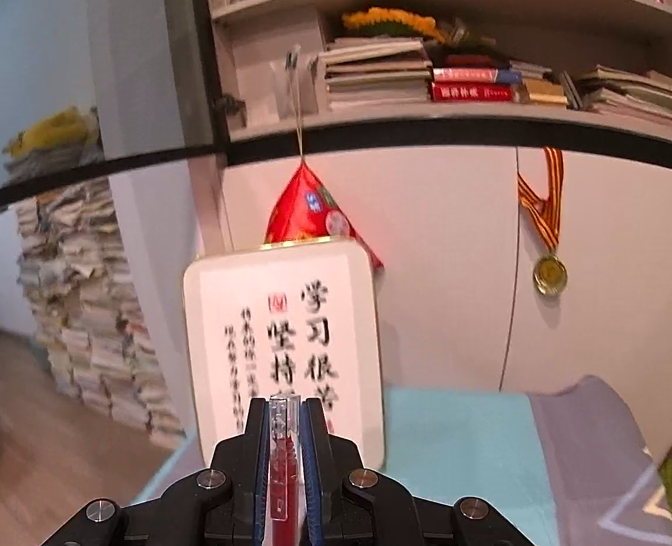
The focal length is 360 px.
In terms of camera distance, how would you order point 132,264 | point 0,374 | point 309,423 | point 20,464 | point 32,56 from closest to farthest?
point 309,423 → point 32,56 → point 132,264 → point 20,464 → point 0,374

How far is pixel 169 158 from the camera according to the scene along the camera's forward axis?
0.51 meters

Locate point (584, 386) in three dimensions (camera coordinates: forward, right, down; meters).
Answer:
(0.428, 0.377, 0.151)

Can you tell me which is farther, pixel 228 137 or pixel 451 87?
pixel 228 137

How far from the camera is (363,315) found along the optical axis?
34.7 cm

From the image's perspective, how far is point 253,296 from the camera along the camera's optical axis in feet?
1.15

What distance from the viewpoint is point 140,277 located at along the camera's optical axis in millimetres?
717

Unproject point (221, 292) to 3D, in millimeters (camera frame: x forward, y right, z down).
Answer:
(349, -114, 19)

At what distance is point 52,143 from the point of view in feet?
1.10

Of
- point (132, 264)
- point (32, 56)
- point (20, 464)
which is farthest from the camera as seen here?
point (20, 464)

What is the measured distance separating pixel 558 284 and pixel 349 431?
42.0cm

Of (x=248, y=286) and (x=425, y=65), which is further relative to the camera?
(x=425, y=65)

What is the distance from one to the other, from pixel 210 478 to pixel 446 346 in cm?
61.7

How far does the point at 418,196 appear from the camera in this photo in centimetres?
56.4

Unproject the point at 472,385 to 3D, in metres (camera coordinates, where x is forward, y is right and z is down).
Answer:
(0.644, 0.271, 0.209)

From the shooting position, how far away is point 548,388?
594mm

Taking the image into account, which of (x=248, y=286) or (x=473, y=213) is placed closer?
(x=248, y=286)

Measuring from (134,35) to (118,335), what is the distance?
872mm

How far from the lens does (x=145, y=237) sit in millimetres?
673

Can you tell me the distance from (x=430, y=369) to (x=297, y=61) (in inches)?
24.96

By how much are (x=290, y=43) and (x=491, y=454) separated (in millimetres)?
744

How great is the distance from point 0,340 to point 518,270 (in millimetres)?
3334

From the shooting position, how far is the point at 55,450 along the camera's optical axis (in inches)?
37.38
